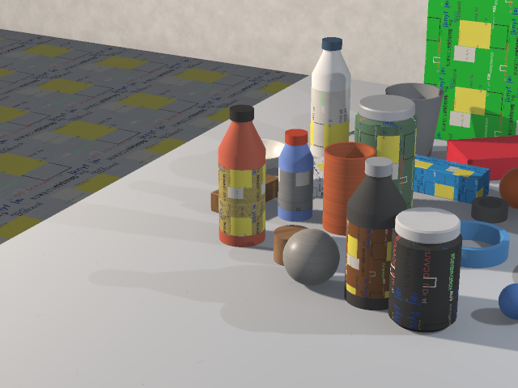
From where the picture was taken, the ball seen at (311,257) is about 1.35 m away.
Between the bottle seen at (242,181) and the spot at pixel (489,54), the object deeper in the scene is the spot at pixel (489,54).
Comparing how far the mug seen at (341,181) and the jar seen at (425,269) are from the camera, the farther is the mug.
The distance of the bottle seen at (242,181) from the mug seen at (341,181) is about 0.13 m.
